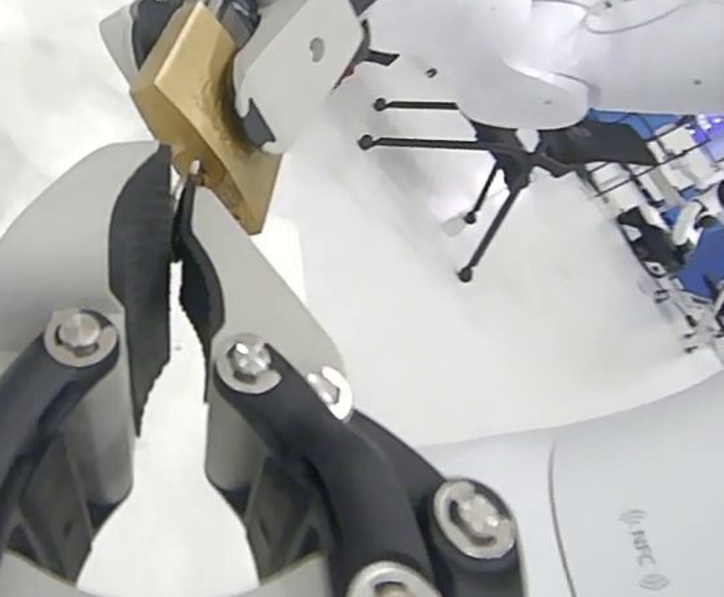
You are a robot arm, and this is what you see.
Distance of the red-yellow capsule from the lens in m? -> not in view
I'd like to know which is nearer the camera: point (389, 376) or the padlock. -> padlock
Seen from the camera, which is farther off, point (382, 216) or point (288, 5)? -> point (382, 216)
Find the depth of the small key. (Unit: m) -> 0.12
